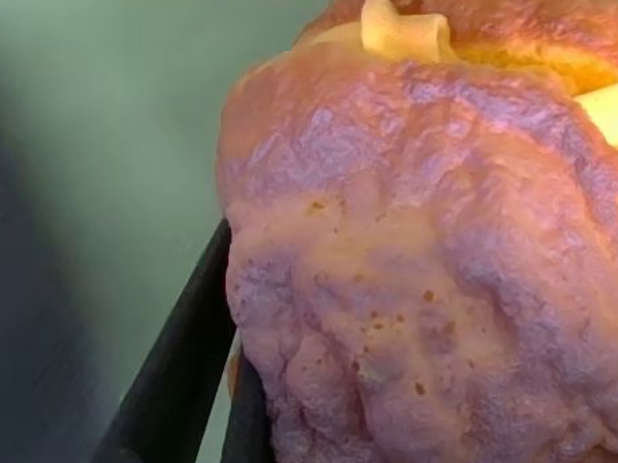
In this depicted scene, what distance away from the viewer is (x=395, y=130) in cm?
9.1

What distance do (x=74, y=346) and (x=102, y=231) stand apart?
24 mm

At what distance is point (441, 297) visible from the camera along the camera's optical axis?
0.286ft

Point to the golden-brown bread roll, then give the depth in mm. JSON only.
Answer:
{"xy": [460, 287], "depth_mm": 87}

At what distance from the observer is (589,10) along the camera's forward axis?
99 mm

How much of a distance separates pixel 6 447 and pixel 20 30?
83 mm

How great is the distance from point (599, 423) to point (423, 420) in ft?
0.062

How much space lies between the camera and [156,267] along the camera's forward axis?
0.166m

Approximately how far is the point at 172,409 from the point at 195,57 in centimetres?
7.6

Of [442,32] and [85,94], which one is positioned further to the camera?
[85,94]

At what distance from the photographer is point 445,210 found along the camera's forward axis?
0.087 metres

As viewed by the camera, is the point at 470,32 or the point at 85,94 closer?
the point at 470,32

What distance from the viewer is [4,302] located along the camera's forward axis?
0.171 m

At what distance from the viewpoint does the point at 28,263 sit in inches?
6.63

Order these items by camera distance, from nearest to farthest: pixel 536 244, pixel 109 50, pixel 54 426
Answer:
pixel 536 244, pixel 109 50, pixel 54 426

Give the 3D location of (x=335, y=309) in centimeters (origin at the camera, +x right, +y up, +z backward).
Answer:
(0.3, -0.8, -9.0)

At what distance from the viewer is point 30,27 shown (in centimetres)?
15.7

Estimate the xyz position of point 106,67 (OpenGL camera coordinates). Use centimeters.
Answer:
(-3.5, 2.9, -15.7)
